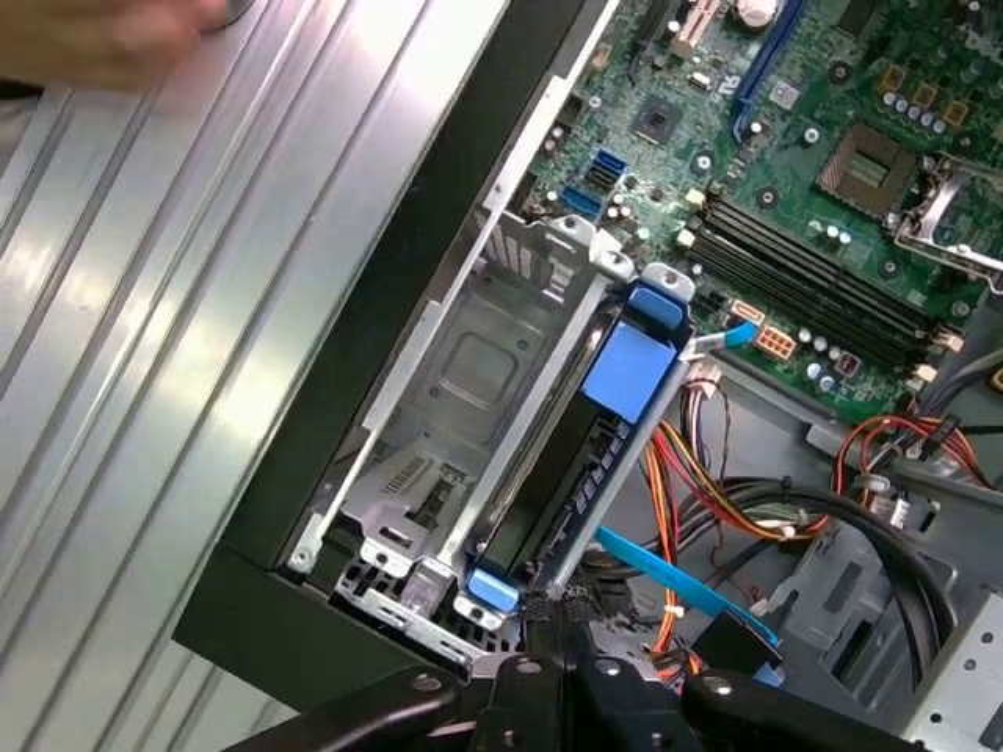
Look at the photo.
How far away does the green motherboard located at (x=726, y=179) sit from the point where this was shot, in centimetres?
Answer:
33
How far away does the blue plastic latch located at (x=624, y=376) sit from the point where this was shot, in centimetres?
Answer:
20
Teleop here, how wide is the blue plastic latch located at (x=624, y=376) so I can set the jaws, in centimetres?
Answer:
2
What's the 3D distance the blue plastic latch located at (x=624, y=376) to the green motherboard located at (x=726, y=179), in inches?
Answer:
7
